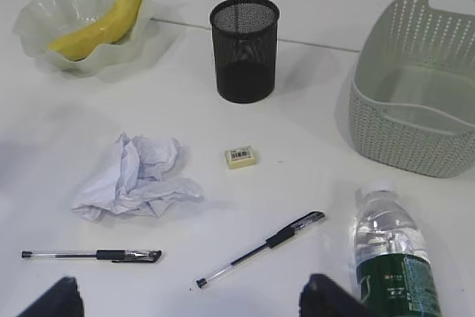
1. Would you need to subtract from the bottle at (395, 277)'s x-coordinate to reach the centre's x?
yes
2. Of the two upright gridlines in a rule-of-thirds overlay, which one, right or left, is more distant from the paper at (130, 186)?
right
